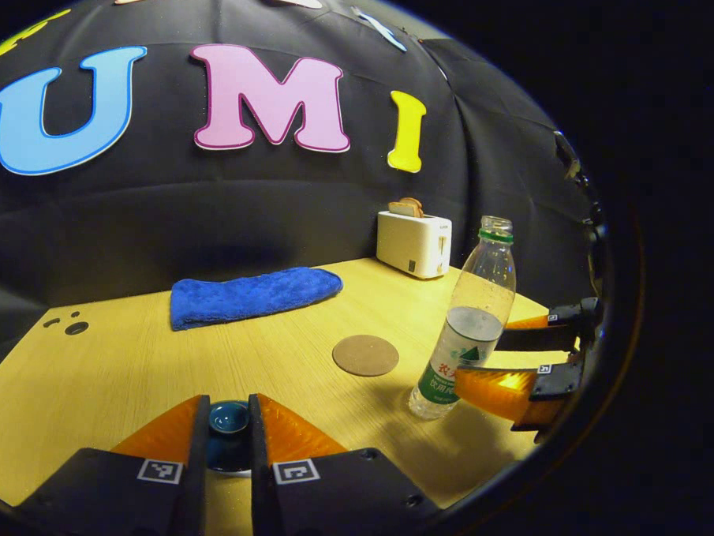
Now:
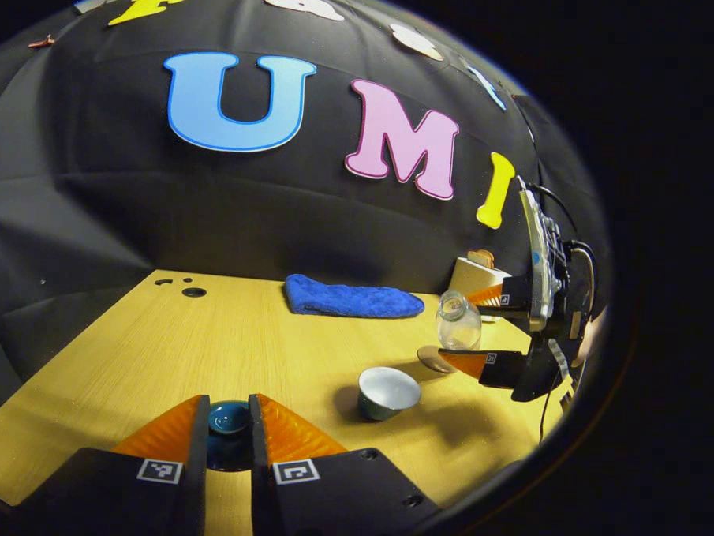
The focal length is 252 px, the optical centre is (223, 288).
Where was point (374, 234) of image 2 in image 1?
[258, 212]
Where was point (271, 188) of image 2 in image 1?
[117, 194]
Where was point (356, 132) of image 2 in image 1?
[202, 103]
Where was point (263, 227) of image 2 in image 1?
[124, 239]
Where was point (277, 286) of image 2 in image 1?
[166, 298]
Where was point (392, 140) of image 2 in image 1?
[252, 100]
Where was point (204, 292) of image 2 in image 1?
[87, 326]
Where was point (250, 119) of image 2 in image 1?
[74, 128]
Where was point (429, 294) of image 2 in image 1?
[357, 259]
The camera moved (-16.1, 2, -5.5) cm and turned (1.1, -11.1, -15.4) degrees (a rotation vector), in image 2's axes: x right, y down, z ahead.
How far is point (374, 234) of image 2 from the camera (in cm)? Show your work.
Same point in image 1: (258, 212)
Lens distortion: too large to triangulate
Estimated depth ~ 52.7 cm
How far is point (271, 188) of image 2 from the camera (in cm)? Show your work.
Same point in image 1: (117, 194)
Lens distortion: too large to triangulate
Estimated depth ~ 50.0 cm
